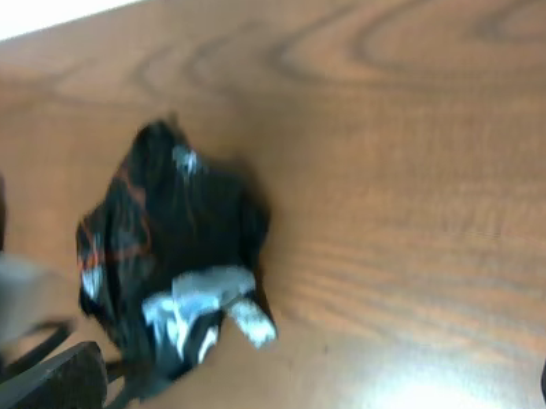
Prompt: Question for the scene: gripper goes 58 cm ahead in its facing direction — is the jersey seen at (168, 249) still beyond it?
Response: No.

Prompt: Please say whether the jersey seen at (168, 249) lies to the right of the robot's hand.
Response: No.

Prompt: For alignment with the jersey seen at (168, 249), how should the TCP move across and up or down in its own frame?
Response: Left 14.7 cm, down 13.5 cm.

